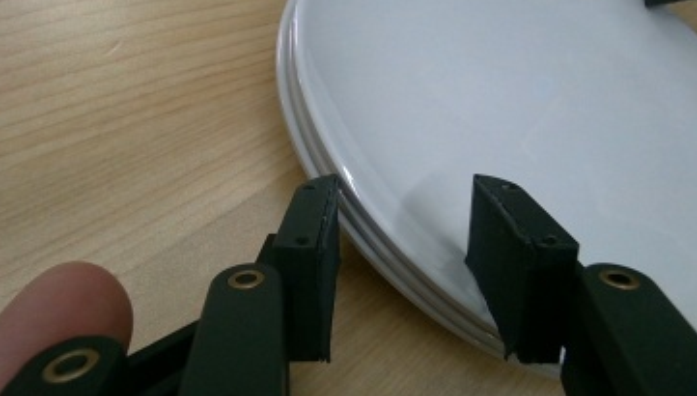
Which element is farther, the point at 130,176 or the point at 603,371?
the point at 130,176

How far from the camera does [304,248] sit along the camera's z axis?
0.231 ft

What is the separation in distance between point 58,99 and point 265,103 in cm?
6.0

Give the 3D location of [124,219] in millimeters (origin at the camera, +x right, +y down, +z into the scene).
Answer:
(-60, 6, 116)

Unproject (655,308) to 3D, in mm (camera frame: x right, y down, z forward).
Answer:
(44, 16, 58)

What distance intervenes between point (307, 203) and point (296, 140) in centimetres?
3.2

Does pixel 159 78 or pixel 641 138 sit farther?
pixel 641 138

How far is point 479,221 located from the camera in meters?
0.090

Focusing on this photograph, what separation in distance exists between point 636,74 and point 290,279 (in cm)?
19.5

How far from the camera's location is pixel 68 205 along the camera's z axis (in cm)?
11.4

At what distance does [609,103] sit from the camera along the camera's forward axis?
175 mm

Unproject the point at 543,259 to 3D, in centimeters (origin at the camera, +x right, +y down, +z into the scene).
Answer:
(3.2, 1.0, 6.8)

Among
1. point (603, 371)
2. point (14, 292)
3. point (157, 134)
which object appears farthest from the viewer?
point (157, 134)

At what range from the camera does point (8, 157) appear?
115 mm

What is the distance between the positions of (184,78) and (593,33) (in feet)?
0.592

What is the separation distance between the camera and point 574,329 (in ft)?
0.226

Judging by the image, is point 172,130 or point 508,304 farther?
point 172,130

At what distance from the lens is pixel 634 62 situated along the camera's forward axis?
186 mm

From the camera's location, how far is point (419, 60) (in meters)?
0.154

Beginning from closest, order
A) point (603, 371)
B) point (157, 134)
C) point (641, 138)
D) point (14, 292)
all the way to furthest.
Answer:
1. point (603, 371)
2. point (14, 292)
3. point (157, 134)
4. point (641, 138)

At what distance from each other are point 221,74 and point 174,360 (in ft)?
0.348

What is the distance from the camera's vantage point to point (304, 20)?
0.121 m

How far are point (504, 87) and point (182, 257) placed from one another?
5.26 inches
